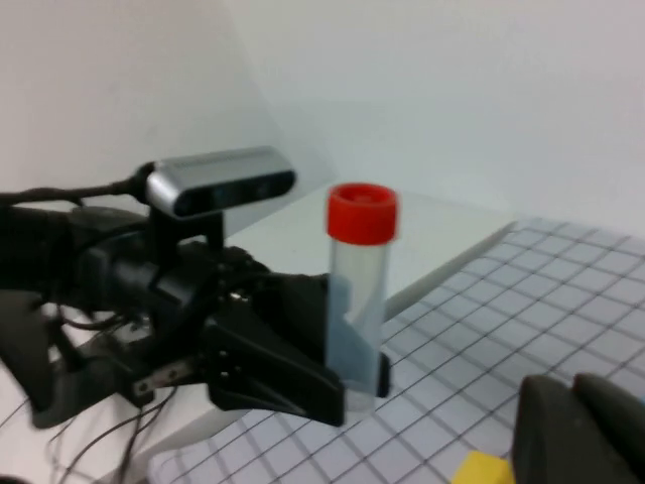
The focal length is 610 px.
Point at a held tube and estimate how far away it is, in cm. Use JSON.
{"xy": [359, 291], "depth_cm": 23.7}
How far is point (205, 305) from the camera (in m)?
0.309
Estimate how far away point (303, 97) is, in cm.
127.5
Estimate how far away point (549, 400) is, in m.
0.099
